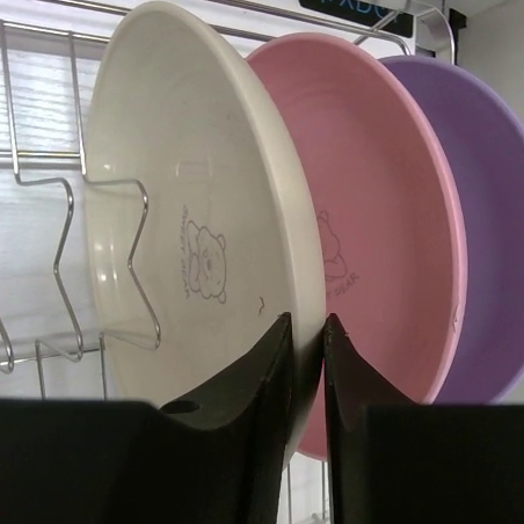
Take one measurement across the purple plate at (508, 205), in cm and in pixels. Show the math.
Real size ≈ 14.4 cm
Opposite edges: (458, 68), (508, 390)
Size in the image = √((508 - 458)² + (390 - 68)²) = 326 px
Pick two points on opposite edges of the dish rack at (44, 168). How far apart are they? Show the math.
Real size ≈ 18.8 cm
Opposite edges: (60, 29), (60, 358)
Size in the image = 358 - 29 = 329 px
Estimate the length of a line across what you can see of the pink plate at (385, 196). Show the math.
Real size ≈ 14.4 cm
Opposite edges: (323, 35), (438, 392)
Size in the image = √((438 - 323)² + (392 - 35)²) = 375 px
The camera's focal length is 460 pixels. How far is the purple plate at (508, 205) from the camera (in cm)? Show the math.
Distance from the camera = focal length · real size / size in the image = 460 · 14.4 / 326 = 20.3 cm
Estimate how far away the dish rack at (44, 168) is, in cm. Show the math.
Distance from the camera = focal length · real size / size in the image = 460 · 18.8 / 329 = 26.3 cm
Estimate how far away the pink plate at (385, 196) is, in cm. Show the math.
Distance from the camera = focal length · real size / size in the image = 460 · 14.4 / 375 = 17.7 cm
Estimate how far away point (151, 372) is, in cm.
22.6
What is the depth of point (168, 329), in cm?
21.7
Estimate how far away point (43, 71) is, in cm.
24.7
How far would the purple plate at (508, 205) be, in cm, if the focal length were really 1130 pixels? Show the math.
Distance from the camera = focal length · real size / size in the image = 1130 · 14.4 / 326 = 49.9 cm
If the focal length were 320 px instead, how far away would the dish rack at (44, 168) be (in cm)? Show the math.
Distance from the camera = focal length · real size / size in the image = 320 · 18.8 / 329 = 18.3 cm
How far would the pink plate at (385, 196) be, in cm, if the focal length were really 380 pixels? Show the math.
Distance from the camera = focal length · real size / size in the image = 380 · 14.4 / 375 = 14.6 cm
